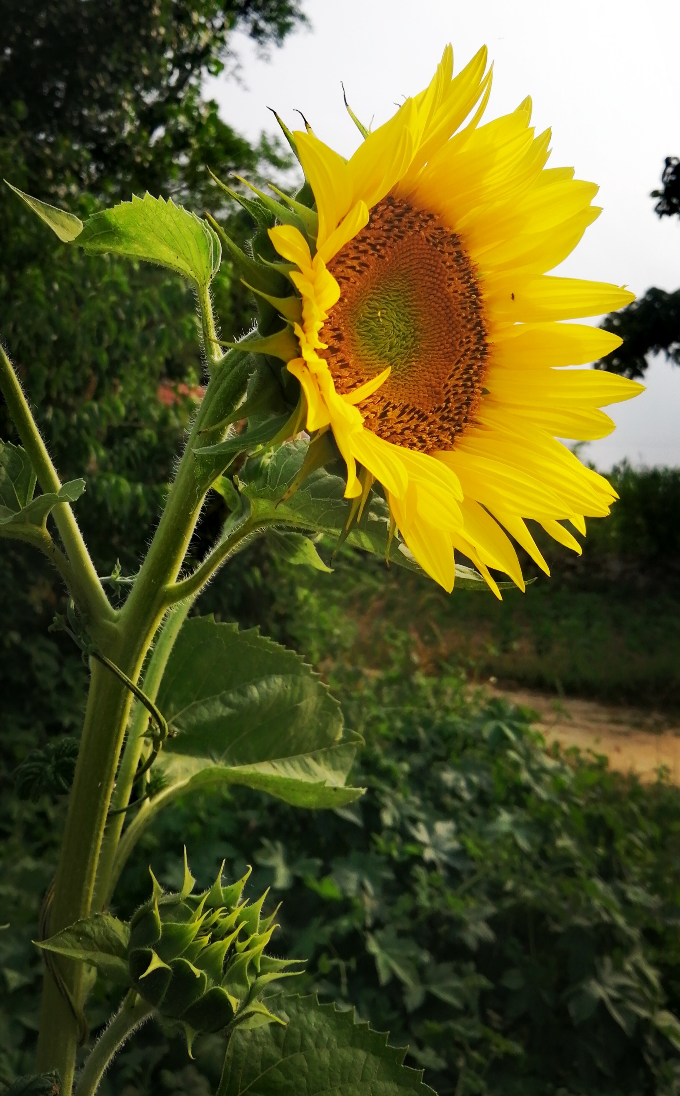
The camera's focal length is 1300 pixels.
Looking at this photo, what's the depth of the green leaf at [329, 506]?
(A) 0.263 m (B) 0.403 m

(B) 0.403 m

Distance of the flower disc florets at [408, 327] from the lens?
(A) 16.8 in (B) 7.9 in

(A) 16.8 in

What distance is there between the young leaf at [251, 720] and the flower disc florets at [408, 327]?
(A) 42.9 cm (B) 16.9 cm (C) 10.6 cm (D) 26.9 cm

(B) 16.9 cm

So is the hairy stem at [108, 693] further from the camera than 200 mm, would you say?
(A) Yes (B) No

(A) Yes

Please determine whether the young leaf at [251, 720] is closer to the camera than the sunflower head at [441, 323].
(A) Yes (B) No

(B) No

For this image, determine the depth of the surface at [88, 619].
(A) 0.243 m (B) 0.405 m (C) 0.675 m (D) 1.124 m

(B) 0.405 m

